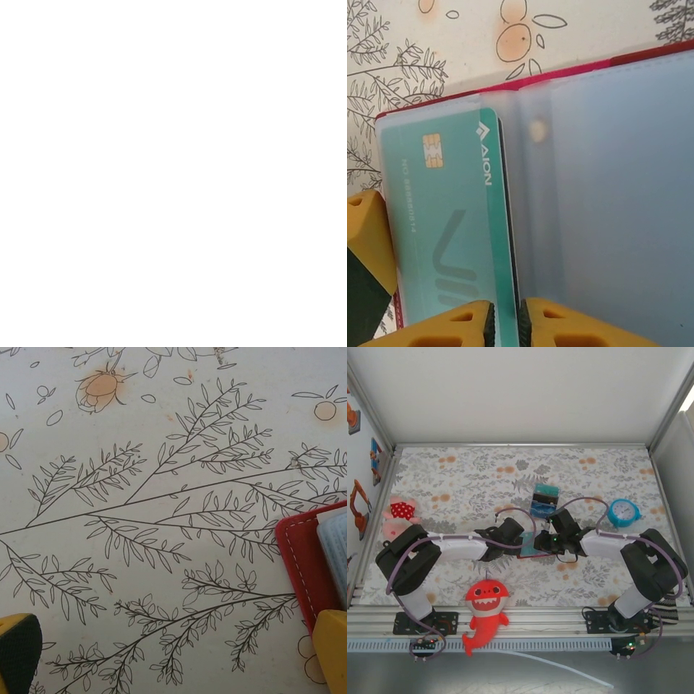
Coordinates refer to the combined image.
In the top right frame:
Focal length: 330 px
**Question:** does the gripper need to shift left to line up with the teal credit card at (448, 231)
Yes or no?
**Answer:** yes

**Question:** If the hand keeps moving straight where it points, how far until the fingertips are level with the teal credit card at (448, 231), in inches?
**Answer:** 1.0 inches.

